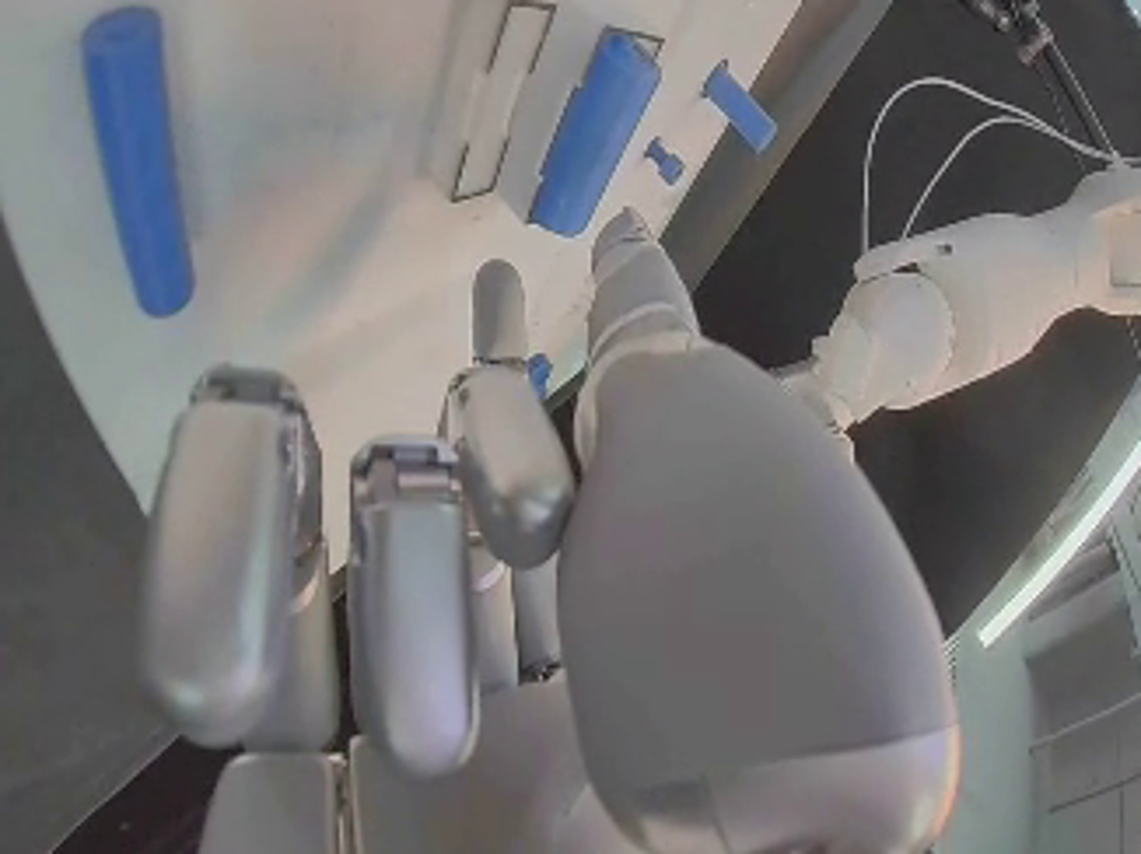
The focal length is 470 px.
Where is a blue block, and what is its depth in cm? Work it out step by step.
Location: (596, 131)
Edge pixels: (560, 117), (625, 150)
Size in the image = sqrt((625 - 560)^2 + (150 - 117)^2) = 73 px
Physical size: about 2.5 cm
Distance from the camera = focal length * physical size / size in the image = 470 * 2.5 / 73 = 16.1 cm
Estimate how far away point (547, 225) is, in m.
0.175
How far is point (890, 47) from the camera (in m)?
0.552
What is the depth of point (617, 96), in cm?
14.4
